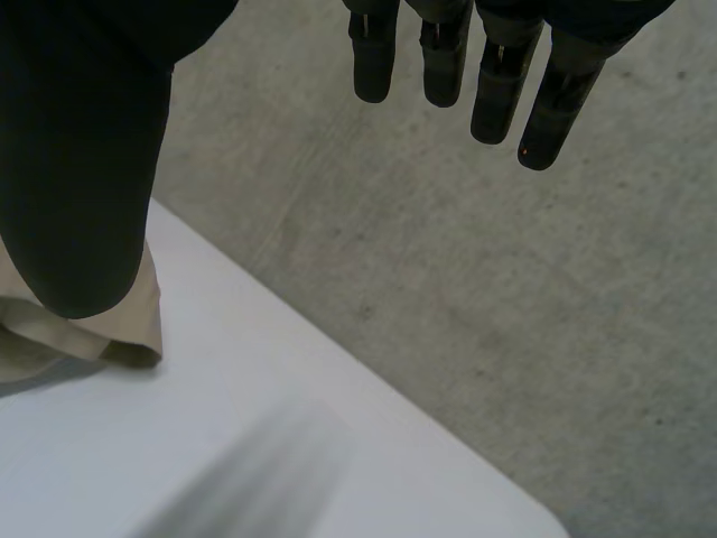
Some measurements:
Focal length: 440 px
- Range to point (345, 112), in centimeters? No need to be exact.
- 70 centimeters
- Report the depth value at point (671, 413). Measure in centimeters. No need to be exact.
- 61 centimeters
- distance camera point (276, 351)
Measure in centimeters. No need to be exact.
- 61 centimeters
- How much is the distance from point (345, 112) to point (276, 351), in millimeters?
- 381 millimeters
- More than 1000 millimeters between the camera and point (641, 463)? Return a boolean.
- false
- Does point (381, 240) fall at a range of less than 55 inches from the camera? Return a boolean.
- true
